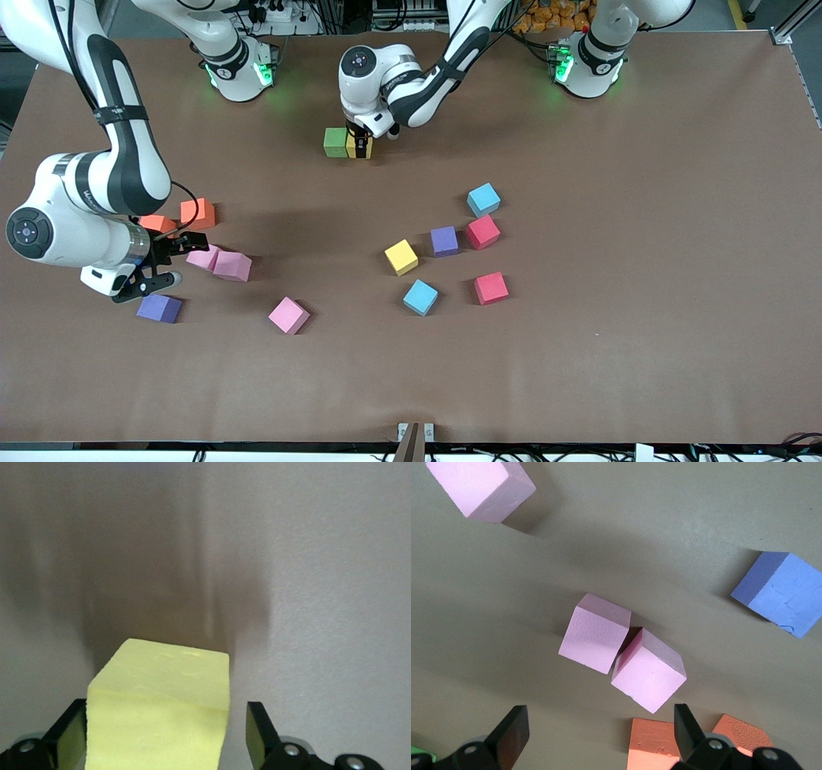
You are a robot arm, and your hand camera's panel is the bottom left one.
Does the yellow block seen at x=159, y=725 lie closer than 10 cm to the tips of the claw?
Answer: Yes.
